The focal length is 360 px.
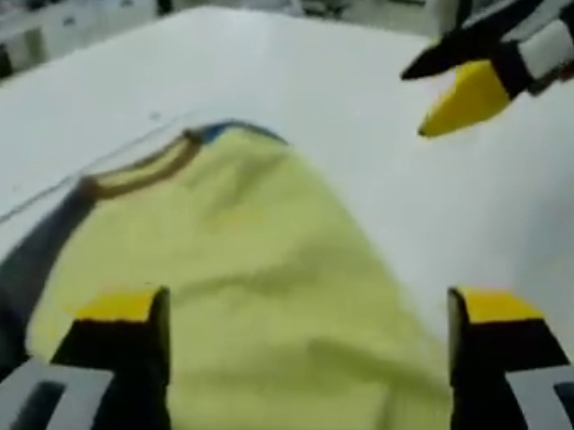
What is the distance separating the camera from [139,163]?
34.0cm

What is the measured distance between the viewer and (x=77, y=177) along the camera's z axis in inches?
13.06

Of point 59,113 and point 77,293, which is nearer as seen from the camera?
point 77,293

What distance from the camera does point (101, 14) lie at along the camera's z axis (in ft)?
5.76

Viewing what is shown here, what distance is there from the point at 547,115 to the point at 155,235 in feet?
1.45

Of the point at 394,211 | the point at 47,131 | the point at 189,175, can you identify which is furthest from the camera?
the point at 47,131

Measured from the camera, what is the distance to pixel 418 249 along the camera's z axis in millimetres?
237

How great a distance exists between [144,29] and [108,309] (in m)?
0.93

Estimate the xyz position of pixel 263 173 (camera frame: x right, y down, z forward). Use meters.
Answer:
(-0.018, -0.031, 0.275)

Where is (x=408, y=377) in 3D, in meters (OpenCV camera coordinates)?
(0.059, 0.086, 0.166)

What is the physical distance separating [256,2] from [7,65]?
336.3 centimetres

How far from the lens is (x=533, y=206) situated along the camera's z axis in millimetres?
250

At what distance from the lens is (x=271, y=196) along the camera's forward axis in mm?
272

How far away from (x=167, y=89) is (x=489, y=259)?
1.497 ft

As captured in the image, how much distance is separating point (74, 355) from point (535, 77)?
197mm

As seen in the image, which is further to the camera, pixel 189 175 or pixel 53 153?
pixel 53 153

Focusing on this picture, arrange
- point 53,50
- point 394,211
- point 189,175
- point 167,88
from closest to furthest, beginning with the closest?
1. point 394,211
2. point 189,175
3. point 167,88
4. point 53,50

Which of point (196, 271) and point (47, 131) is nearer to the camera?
point (196, 271)

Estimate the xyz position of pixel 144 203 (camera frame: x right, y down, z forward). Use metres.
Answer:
(-0.118, -0.006, 0.288)

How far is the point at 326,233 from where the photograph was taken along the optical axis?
0.25m

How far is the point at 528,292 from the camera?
195 millimetres

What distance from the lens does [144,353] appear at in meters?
0.08

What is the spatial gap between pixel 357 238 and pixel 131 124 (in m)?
0.31
